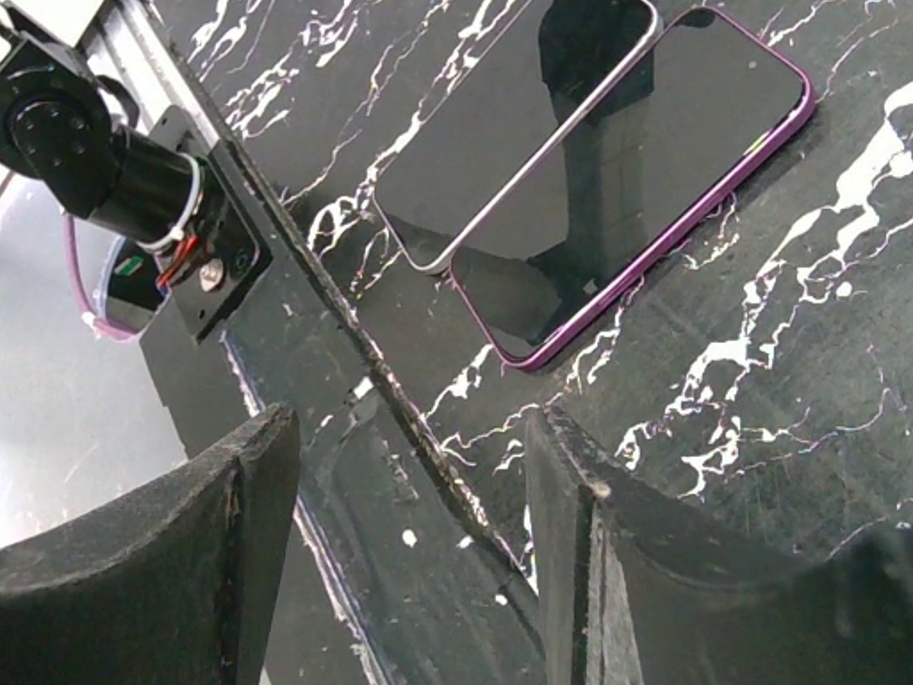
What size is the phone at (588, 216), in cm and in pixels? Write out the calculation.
Real size ≈ 14.6 cm
Edge pixels: (479, 320), (767, 46)
Size in pixels = √((767 − 479)² + (320 − 46)²) = 398 px
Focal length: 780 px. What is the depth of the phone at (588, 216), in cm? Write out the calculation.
Depth = focal length × real size ÷ size in pixels = 780 × 14.6 ÷ 398 = 28.6 cm
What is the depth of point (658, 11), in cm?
31.6
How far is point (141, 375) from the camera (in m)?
0.481
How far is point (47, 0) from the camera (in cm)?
66.8
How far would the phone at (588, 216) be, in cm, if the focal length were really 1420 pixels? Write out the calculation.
Depth = focal length × real size ÷ size in pixels = 1420 × 14.6 ÷ 398 = 52.1 cm
